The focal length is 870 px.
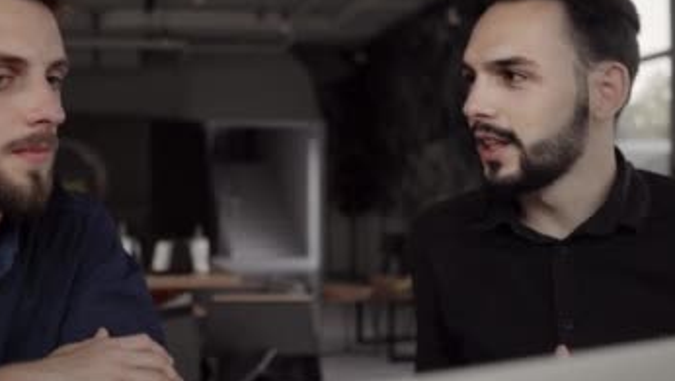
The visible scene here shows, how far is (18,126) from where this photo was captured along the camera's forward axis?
1.29 metres

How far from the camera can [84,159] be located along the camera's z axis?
11545 millimetres

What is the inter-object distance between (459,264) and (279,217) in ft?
37.9

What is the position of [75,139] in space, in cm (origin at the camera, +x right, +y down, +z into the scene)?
(-354, -69, 1157)

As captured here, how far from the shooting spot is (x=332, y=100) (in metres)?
12.5

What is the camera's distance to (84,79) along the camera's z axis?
39.2 ft

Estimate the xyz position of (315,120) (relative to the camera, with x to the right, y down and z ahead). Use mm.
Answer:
(-317, -975, 12168)

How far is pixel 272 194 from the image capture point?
13.3 m

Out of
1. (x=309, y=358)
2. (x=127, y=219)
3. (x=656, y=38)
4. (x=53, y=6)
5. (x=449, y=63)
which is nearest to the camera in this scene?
(x=53, y=6)

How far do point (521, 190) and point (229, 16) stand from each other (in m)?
9.12

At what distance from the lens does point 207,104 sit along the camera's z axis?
12.0 m

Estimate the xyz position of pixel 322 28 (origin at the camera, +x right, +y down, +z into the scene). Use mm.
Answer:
(-181, -1944, 10526)

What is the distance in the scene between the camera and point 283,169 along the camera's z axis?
13308mm

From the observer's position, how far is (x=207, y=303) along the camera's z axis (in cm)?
474

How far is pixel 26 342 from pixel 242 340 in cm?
331

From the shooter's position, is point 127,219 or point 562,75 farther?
point 127,219

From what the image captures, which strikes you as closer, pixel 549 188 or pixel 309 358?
pixel 549 188

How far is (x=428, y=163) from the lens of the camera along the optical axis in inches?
374

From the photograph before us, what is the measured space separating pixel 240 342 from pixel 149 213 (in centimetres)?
729

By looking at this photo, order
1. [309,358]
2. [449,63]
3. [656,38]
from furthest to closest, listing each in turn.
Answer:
[449,63], [656,38], [309,358]

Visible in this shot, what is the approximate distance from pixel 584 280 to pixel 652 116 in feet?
17.8

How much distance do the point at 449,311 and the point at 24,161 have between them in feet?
2.41

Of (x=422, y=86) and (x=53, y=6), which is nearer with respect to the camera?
(x=53, y=6)
